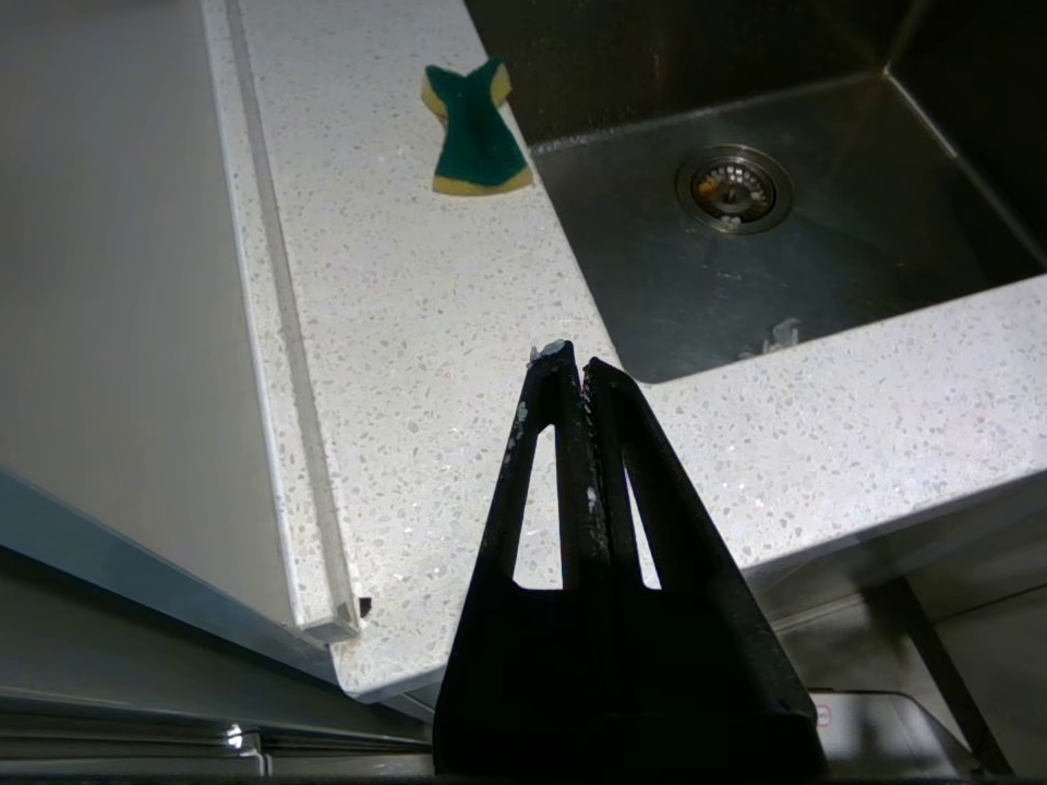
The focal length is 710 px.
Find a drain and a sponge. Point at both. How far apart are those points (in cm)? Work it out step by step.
Drain: at (734, 183), depth ≈ 73.2 cm
Sponge: at (482, 167), depth ≈ 41.1 cm
Difference across the image ≈ 26.1 cm
Depth difference = 73.2 − 41.1 = 32.1 cm
Total distance = √(difference across the image² + depth difference²) = √(26.1² + 32.1²) = 41.4 cm
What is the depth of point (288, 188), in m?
0.39
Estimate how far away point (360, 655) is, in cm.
29.3
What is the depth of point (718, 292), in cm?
67.4
